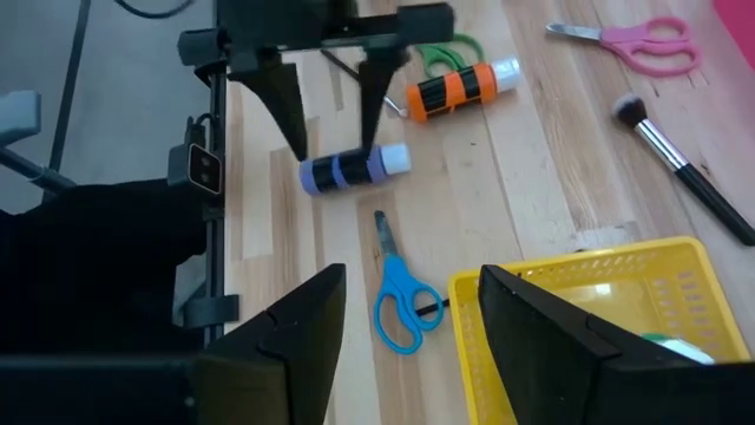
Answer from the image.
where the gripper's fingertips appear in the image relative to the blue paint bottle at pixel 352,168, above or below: below
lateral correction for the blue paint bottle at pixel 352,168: left
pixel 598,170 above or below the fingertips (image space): above
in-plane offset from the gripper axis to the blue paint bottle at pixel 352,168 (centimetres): 3.4 to the left and 2.6 down
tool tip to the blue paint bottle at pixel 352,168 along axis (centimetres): 24.2
